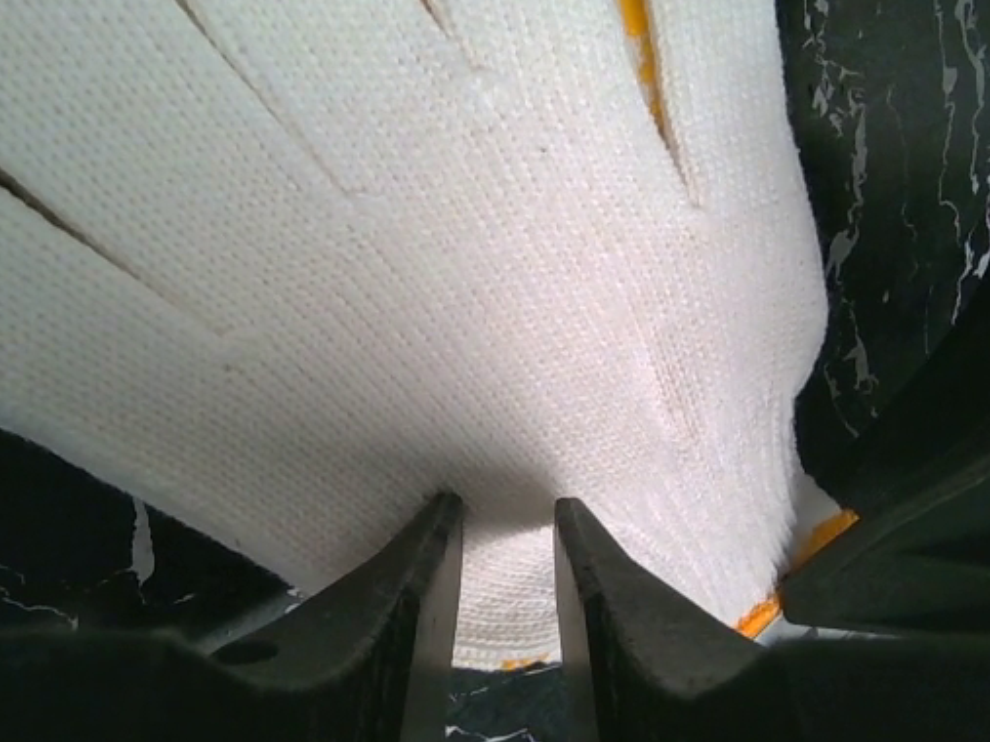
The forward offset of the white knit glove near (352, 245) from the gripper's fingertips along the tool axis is 0.5 inches.
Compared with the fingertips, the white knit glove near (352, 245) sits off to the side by 0.9 inches to the left.
